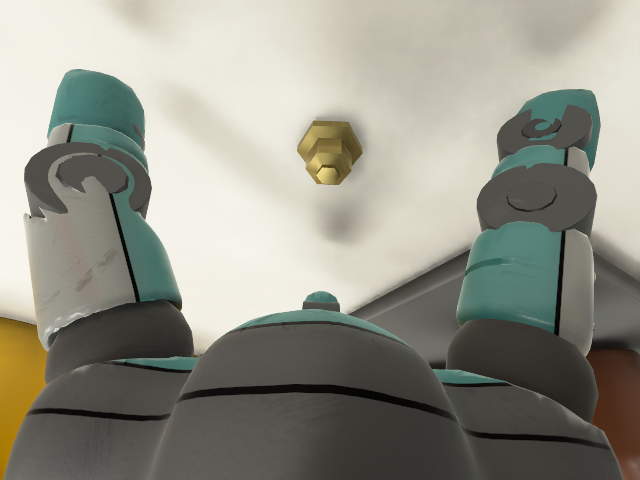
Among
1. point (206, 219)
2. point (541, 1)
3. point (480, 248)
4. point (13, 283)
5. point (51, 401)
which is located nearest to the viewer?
point (51, 401)

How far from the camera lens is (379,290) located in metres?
0.25

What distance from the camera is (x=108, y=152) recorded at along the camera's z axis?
7.2 centimetres

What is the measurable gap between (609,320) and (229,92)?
0.34m

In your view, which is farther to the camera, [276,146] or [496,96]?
[276,146]

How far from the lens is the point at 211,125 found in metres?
0.13

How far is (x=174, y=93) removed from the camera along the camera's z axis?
4.80 inches

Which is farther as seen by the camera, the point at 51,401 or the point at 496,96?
the point at 496,96

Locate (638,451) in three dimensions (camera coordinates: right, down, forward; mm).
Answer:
(256, 170, 240)

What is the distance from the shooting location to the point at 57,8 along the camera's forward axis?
0.329 ft

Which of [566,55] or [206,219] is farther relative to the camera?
[206,219]

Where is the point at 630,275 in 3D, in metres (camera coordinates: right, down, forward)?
(0.210, 0.024, 0.202)

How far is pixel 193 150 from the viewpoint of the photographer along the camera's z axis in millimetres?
145

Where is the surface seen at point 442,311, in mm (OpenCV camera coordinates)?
(106, 62, 258)

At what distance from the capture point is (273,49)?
107 mm

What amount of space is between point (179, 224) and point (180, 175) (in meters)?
0.05

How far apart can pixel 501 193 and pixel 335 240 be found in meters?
0.13

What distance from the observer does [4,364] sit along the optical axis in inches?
13.70

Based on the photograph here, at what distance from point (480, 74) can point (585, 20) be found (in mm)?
31

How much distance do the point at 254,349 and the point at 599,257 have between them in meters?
0.23

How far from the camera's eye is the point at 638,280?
215 mm

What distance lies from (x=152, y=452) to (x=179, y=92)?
0.414 ft

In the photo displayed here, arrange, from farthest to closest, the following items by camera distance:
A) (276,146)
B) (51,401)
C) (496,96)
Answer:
(276,146), (496,96), (51,401)
